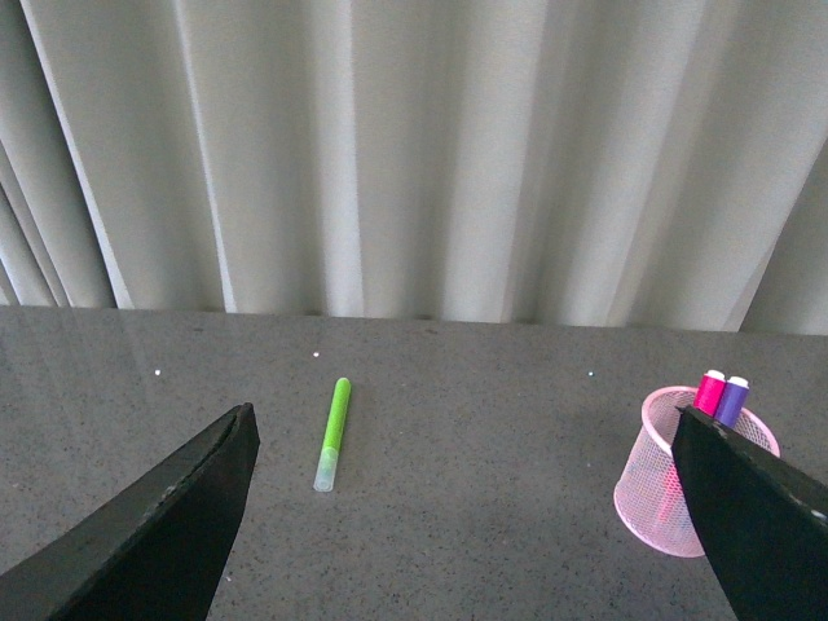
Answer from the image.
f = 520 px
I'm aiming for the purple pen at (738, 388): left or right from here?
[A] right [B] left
A
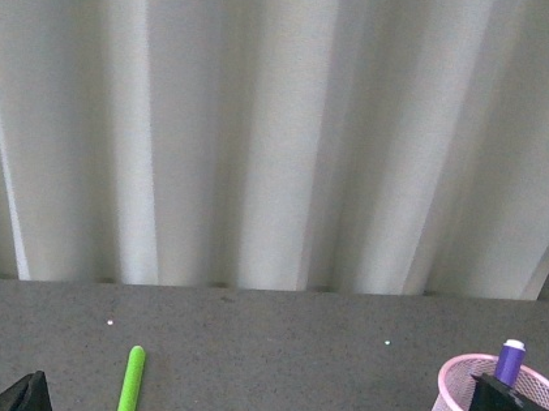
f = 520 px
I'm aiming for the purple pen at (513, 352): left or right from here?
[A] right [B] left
A
